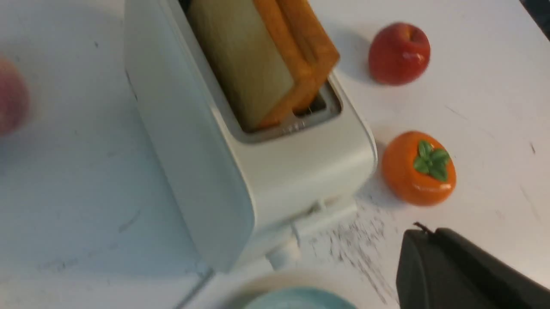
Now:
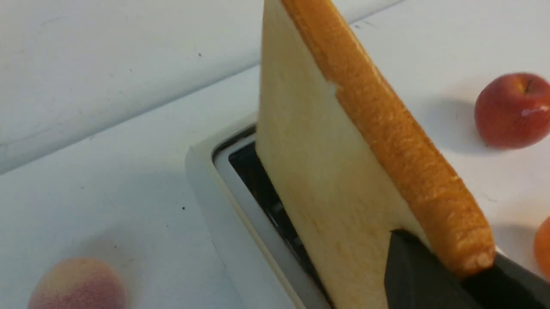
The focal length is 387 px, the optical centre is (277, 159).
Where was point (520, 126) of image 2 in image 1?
[400, 65]
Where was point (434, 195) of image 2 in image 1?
moved
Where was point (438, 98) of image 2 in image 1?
[347, 29]
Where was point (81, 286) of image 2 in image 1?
out of view
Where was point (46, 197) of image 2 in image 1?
out of view
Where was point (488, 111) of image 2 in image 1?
[381, 46]
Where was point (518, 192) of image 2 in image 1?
[381, 118]
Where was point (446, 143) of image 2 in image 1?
[343, 66]
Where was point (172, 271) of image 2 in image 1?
[74, 99]
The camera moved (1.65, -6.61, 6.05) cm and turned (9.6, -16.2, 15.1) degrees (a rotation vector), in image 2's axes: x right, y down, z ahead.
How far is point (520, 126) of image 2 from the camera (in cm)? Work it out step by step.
Same point in image 1: (400, 65)
Lens distortion: small
With the camera's turn undone = (400, 65) rotated by (-9.6, 16.2, -15.1) degrees = (503, 77)
Parallax in y = 77 - 126 = -49 px
Pixels from centre = 77 - 159 = -82 px
Depth = (focal length · move down - pixels from centre · move ahead) / parallax = (387 · (-6.61) - (-82) · 6.05) / (-49) = (-2558.07 - (-496.1)) / (-49) = -2061.97 / (-49) = 42.1 cm
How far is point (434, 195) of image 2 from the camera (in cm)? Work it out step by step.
Same point in image 1: it moved, so can't triangulate
Estimated depth ≈ 10.0 cm
